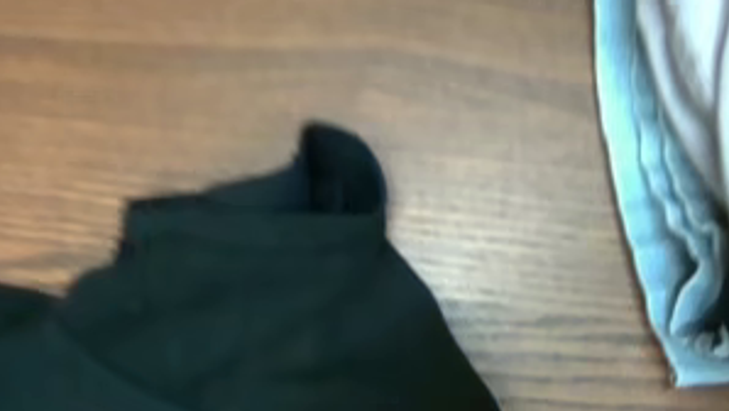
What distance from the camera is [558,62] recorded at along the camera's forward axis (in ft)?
1.068

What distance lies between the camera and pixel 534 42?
328 millimetres

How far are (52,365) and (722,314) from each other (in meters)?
0.245

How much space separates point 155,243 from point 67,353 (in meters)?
0.058

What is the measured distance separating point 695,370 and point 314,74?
18.6 centimetres

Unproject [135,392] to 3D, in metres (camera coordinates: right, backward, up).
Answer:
(-0.090, -0.309, -0.073)

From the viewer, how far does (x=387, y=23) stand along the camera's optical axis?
1.099 feet

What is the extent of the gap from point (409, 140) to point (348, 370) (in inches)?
3.76

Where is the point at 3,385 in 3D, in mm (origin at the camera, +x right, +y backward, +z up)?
(-145, -314, -72)

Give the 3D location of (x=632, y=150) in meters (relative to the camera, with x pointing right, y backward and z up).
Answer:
(0.103, -0.309, 0.021)

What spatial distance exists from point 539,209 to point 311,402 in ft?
0.381

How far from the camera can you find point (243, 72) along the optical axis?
1.104 feet

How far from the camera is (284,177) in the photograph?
315 mm

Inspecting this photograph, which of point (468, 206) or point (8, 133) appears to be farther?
point (8, 133)

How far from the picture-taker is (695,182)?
281 mm

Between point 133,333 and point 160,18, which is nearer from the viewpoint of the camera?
point 133,333

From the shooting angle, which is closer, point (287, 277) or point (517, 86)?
point (287, 277)

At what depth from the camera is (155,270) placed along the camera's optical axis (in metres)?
0.306

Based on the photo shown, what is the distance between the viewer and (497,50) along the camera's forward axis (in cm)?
32.9

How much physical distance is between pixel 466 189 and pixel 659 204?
7.3cm

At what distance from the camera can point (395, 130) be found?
327 mm
